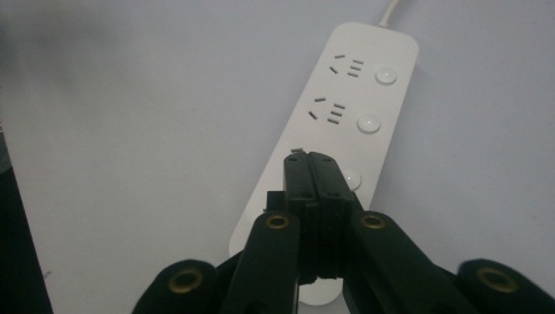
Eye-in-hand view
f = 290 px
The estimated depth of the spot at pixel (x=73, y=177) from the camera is 22.3cm.
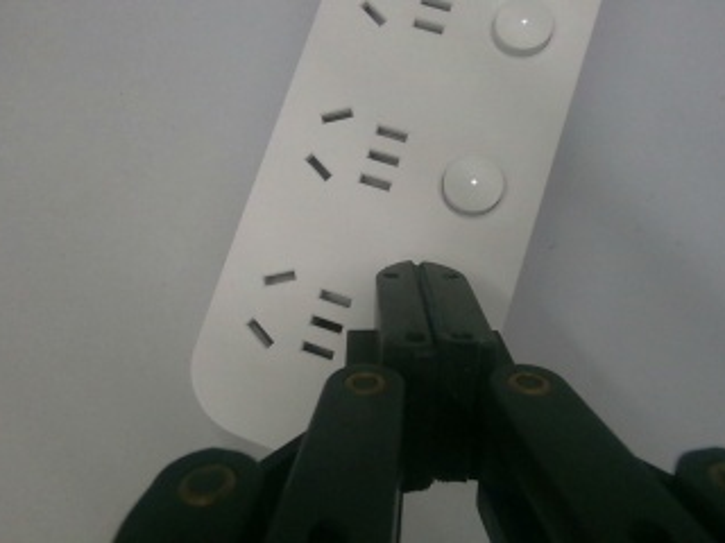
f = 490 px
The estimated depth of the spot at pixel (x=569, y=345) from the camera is 14.0cm.
